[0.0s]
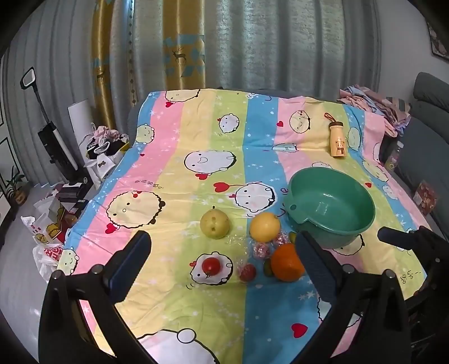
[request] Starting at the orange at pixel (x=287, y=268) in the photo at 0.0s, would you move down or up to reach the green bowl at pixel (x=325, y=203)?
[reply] up
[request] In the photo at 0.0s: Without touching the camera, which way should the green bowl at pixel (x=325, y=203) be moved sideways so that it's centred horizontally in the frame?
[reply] left
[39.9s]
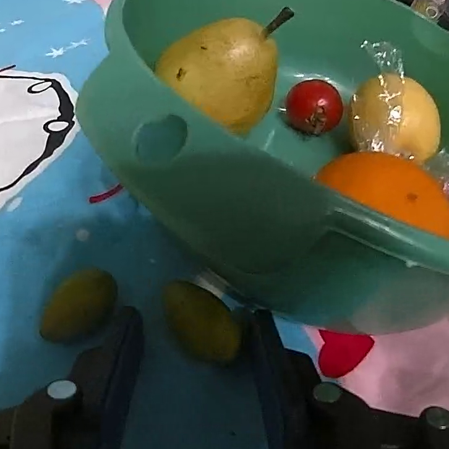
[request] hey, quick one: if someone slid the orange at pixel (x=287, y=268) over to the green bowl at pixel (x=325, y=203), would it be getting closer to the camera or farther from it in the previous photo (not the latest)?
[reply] farther
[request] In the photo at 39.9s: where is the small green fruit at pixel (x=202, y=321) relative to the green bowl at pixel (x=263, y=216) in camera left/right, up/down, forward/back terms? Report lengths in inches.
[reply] 0.4 left, 1.2 down and 1.8 forward
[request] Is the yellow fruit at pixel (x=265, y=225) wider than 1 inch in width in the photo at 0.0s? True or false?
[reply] True.
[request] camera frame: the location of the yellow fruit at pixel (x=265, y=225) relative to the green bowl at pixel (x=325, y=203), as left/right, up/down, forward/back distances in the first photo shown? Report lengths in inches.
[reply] 7.2 left, 0.9 down and 4.0 back
